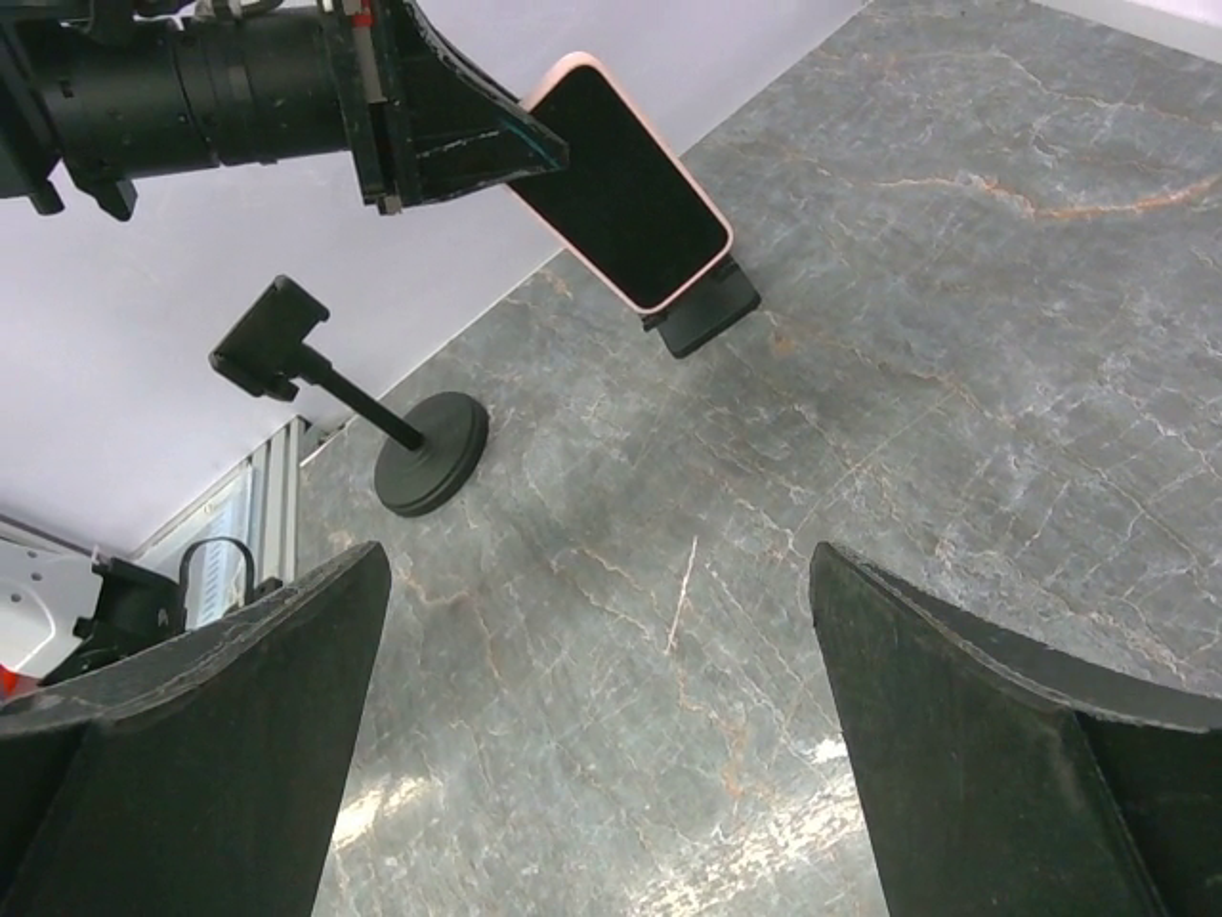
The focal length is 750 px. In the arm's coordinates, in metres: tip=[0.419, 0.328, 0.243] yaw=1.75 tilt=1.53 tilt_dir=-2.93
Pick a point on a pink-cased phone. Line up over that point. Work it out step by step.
Pink-cased phone: at (579, 58)
Spot straight below the gripper: (886, 800)
Error right in the image ≈ -0.026 m
Error up in the image ≈ 0.290 m
Image right, in the arm's axes = (cos(yaw), sin(yaw)) = (cos(1.75), sin(1.75)) = (-0.178, 0.984)
Image up, in the arm's axes = (-sin(yaw), cos(yaw)) = (-0.984, -0.178)
Move = error right * image right + error up * image up = -0.026 * (-0.178, 0.984) + 0.290 * (-0.984, -0.178) = (-0.281, -0.077) m
Target = tip + move = (0.419, 0.328) + (-0.281, -0.077) = (0.138, 0.251) m
Length of the move = sqrt((-0.281)^2 + (-0.077)^2) = 0.291 m
Already lined up (within 0.02 m)? 0.291 >= 0.02, so no
